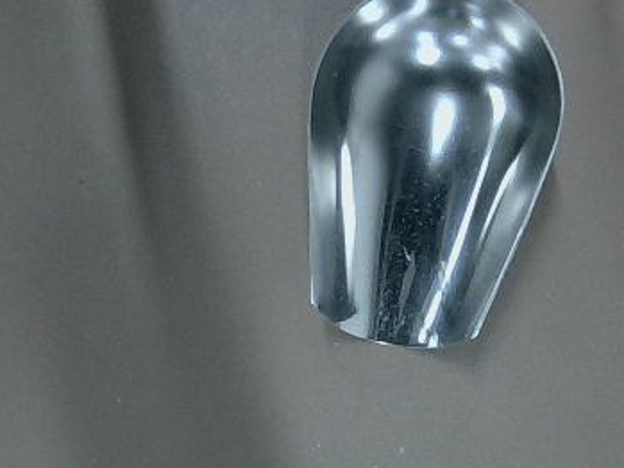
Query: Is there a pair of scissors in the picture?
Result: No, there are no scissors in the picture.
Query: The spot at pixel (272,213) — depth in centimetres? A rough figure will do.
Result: Around 36 cm
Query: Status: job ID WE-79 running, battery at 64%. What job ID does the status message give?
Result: The job ID is WE-79.
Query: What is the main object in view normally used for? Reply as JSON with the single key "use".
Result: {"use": "scooping up and moving loose dry goods such as flour, grain or ice"}
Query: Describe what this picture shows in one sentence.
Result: A shiny metal scoop, cut off by the top edge of the picture, lies on a plain grey-brown surface with soft, shadowy folds.
